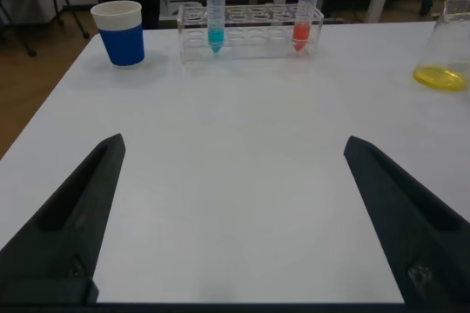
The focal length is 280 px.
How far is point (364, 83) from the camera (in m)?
0.435
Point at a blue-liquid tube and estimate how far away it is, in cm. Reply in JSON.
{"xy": [214, 43], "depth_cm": 47.3}
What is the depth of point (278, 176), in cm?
29.9
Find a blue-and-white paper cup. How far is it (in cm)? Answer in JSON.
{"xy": [117, 17], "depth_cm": 41.3}
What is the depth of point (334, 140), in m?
0.339
